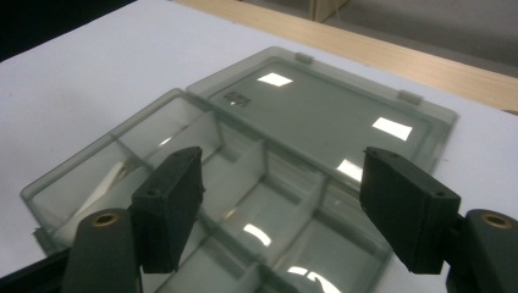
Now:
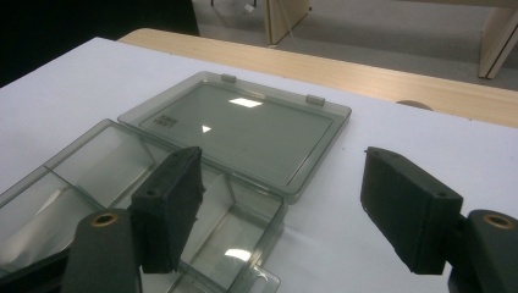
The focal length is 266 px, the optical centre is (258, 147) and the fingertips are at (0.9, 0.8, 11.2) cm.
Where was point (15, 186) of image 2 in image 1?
[81, 152]
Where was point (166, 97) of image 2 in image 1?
[235, 70]
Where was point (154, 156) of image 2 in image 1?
[224, 138]
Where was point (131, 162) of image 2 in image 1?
[202, 142]
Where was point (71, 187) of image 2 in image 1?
[137, 158]
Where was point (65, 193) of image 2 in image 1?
[131, 164]
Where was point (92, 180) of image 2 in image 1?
[159, 153]
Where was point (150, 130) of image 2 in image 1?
[220, 106]
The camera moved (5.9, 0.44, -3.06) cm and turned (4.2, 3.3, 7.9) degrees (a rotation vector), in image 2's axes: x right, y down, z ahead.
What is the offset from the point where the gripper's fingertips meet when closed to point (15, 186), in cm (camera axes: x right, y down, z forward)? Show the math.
Same point in image 1: (81, 152)
Lens distortion: small
Corrected for the turn = (81, 152) rotated by (-4.2, -3.3, -7.9) degrees = (60, 199)
Disparity in x = 60 - 15 = 45 px
Pixels from centre = 60 - 258 = -198 px
Depth = (focal length · move right - pixels from centre · move ahead) / disparity = (266 · 5.9 - (-198) · (-3.06)) / 45 = (1569.4 - 605.88) / 45 = 963.52 / 45 = 21.4 cm
Right of the camera ≈ -19.8 cm
Down from the camera ≈ 3.2 cm
From the fingertips = (right, down, depth) - fingertips = (-19.8, 3.2, 21.4) - (0.9, 0.8, 11.2) = (-20.7, 2.4, 10.2) cm
Between the fingers? no
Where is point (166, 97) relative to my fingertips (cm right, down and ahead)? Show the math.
Same point in image 1: (235, 70)
Lens distortion: small
Corrected for the turn = (235, 70) rotated by (-4.2, -3.3, -7.9) degrees = (211, 95)
Disparity in x = 211 - 166 = 45 px
Pixels from centre = 211 - 258 = -47 px
Depth = (focal length · move right - pixels from centre · move ahead) / disparity = (266 · 5.9 - (-47) · (-3.06)) / 45 = (1569.4 - 143.82) / 45 = 1425.58 / 45 = 31.7 cm
Right of the camera = (x - centre x) · depth / focal length = (166 - 258) · 31.7 / 266 = -11.0 cm
Down from the camera = (y - centre y) · depth / focal length = (97 - 147) · 31.7 / 266 = -6.0 cm
From the fingertips = (right, down, depth) - fingertips = (-11.0, -6.0, 31.7) - (0.9, 0.8, 11.2) = (-11.9, -6.8, 20.5) cm
Between the fingers? no
